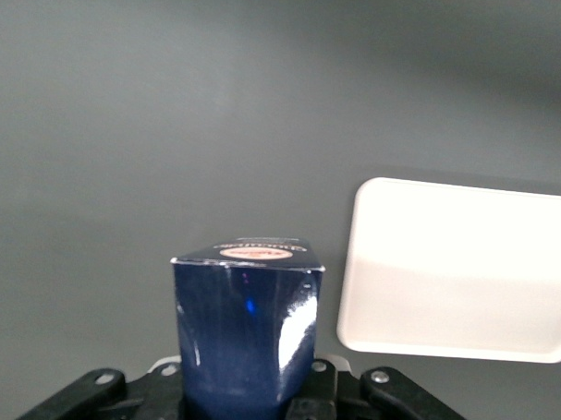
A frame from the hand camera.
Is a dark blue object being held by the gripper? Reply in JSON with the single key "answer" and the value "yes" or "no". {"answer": "yes"}
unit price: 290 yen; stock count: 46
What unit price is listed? 290 yen
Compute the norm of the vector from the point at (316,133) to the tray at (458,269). I get 28.8 cm.
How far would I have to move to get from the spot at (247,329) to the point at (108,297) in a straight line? Approximately 49.2 cm.
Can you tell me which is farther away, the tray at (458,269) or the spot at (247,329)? The farther one is the tray.
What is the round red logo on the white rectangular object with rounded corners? There's no logo; it's plain.
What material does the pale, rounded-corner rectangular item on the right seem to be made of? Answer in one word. Plastic
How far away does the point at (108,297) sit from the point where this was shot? About 51.1 cm.
